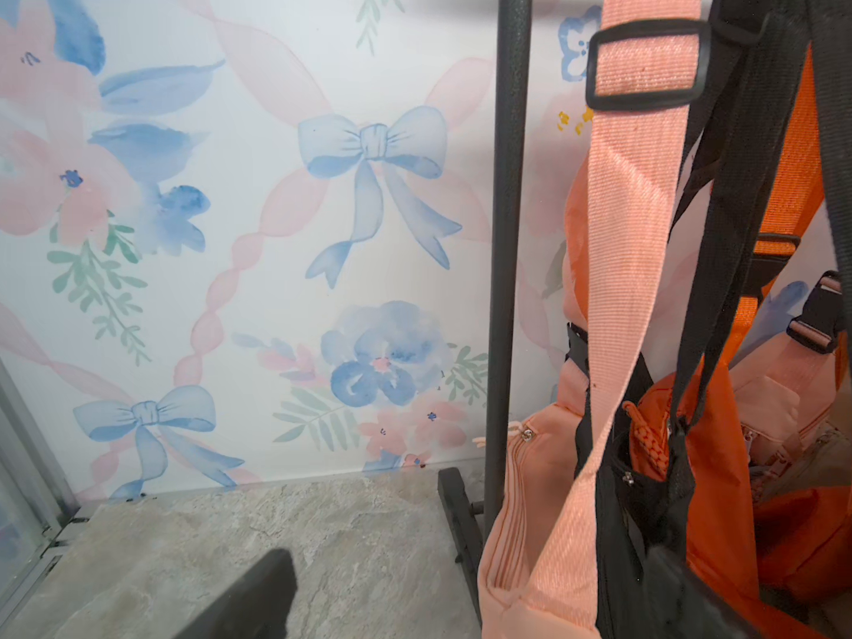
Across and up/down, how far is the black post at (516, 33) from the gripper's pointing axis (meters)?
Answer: right: 0.020 m / up: 0.122 m
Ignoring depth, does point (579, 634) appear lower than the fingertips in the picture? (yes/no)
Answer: yes
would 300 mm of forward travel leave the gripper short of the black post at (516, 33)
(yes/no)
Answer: no
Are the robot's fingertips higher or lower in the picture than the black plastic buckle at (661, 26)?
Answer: lower
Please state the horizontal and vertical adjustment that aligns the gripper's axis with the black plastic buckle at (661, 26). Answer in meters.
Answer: right: 0.073 m / up: 0.120 m
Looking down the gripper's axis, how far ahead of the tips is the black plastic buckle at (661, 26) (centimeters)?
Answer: ~12.4 cm
